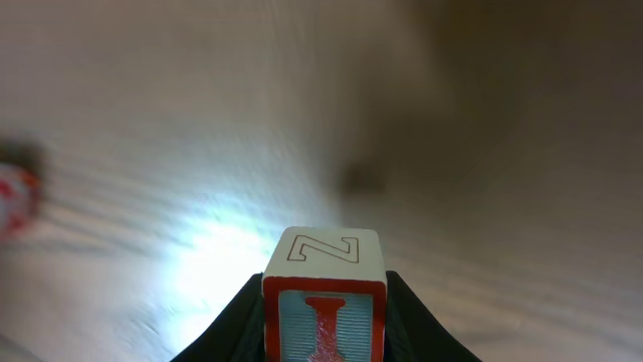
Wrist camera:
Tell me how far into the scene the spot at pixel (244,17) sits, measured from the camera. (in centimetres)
14.6 centimeters
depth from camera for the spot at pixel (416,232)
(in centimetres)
15.5 centimeters
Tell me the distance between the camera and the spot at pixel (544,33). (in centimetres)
14.3 centimeters
